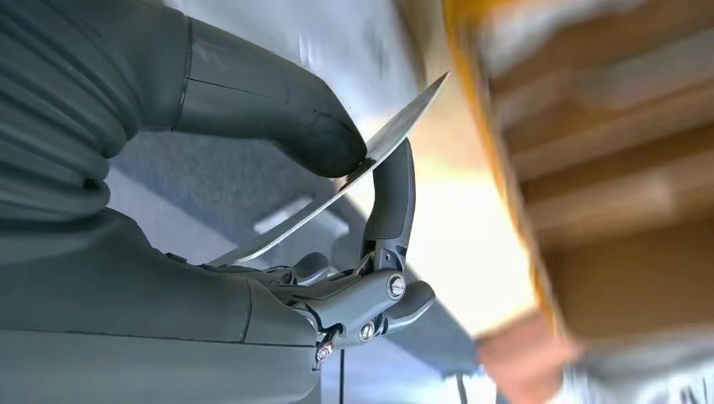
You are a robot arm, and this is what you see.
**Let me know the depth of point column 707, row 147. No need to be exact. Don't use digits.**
Six inches.

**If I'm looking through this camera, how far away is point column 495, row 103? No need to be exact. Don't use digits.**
Six inches.

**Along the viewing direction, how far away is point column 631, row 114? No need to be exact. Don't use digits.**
Five inches.

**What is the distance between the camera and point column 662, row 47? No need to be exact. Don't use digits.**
Five inches.

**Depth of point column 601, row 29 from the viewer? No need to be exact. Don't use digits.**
Five inches.

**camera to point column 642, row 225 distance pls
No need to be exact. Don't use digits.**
Eight inches.

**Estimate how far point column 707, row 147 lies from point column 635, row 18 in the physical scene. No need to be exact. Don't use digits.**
Two inches.

